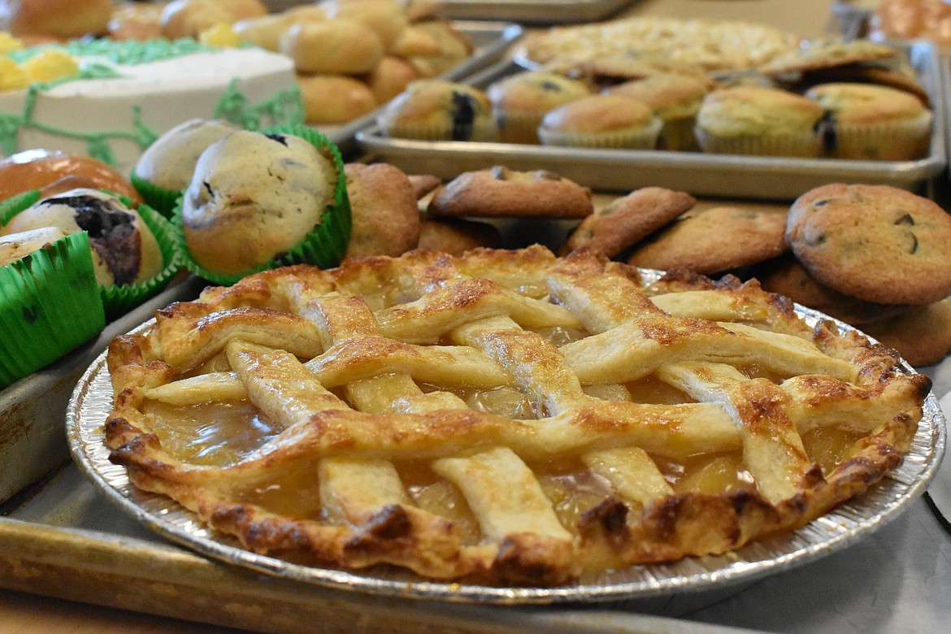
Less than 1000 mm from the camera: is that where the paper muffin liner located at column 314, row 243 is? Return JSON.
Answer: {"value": true}
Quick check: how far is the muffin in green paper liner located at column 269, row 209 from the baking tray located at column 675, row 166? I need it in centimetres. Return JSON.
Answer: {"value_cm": 22.4}
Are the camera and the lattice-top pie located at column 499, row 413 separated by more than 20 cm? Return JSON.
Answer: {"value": true}
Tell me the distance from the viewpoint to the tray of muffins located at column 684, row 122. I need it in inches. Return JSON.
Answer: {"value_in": 28.8}
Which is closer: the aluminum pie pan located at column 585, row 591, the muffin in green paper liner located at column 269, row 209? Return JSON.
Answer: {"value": "aluminum pie pan"}
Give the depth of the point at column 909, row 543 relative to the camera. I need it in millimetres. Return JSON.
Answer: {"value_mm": 407}
